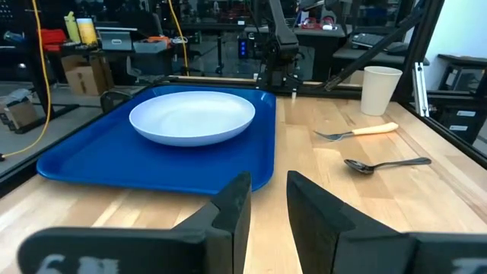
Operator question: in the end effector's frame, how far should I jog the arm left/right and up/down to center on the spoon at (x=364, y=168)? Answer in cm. right: 17.4 / down: 11.8
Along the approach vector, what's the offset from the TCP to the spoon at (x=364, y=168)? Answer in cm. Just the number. 24.9
